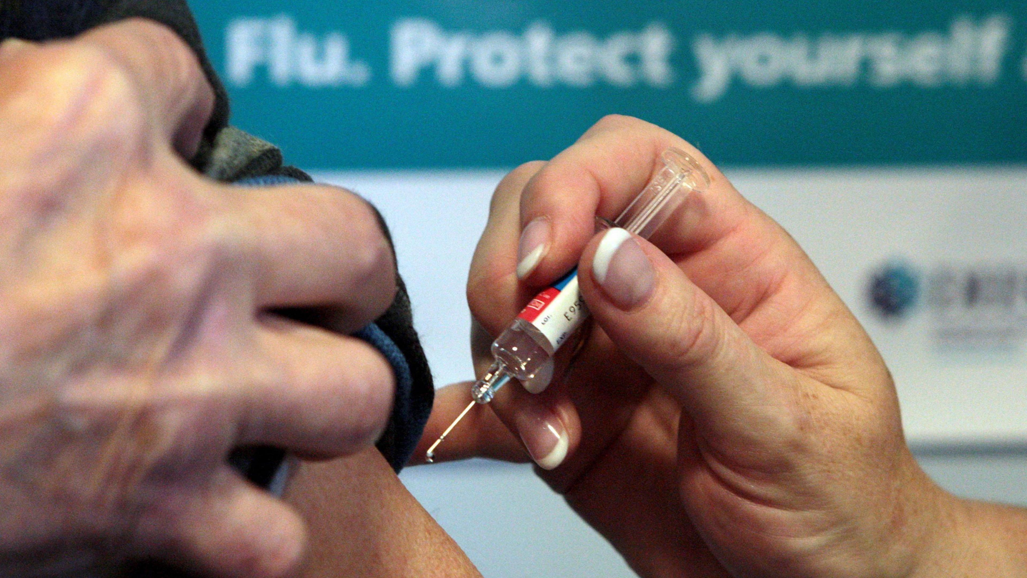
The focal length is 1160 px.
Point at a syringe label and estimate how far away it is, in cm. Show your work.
Location: (558, 310)
Endpoints: (542, 333), (576, 269)
Apparent size = √((576 - 542)² + (333 - 269)²) = 72 px
Actual size ≈ 1.5 cm
Depth = focal length · actual size / apparent size = 1160 · 1.5 / 72 = 24.2 cm
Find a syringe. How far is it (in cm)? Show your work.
Location: (564, 296)
Endpoints: (425, 457), (693, 161)
Apparent size = √((693 - 425)² + (457 - 161)²) = 399 px
Actual size ≈ 8.5 cm
Depth = focal length · actual size / apparent size = 1160 · 8.5 / 399 = 24.7 cm
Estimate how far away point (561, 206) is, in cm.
25.0
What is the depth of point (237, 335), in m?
0.150
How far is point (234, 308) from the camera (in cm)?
15.0
